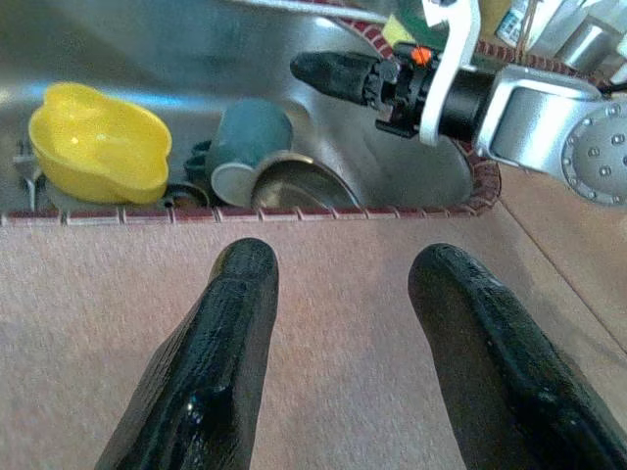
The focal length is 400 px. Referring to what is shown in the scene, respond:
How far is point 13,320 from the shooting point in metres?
0.120

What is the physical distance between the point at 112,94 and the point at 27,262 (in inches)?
13.95

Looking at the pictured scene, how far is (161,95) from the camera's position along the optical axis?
44.7cm

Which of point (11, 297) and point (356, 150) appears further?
point (356, 150)

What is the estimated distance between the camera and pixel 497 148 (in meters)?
0.251

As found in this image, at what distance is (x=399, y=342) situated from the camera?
0.532 feet

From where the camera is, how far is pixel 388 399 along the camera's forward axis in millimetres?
144

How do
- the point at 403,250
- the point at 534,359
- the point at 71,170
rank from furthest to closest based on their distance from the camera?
the point at 71,170 > the point at 403,250 > the point at 534,359

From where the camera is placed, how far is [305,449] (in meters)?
0.124

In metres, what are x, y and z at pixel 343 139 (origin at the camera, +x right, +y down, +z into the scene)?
(0.034, -0.115, 0.470)

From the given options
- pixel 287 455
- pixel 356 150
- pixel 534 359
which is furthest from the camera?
pixel 356 150

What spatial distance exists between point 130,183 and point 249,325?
0.292 metres

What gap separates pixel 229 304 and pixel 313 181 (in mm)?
305

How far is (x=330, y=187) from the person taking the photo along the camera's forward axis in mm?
370

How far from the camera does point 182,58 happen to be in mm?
431

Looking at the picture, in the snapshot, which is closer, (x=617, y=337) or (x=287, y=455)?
(x=287, y=455)

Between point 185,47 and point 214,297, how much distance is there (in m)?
0.428

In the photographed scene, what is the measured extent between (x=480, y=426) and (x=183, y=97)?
0.473 meters

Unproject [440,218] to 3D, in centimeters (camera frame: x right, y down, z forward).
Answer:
(7.3, -1.0, 23.0)

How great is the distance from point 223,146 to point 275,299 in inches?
11.80

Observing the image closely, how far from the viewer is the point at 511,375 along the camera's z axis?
6.1 centimetres

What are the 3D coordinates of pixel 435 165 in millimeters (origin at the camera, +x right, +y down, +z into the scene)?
(108, -63, 352)
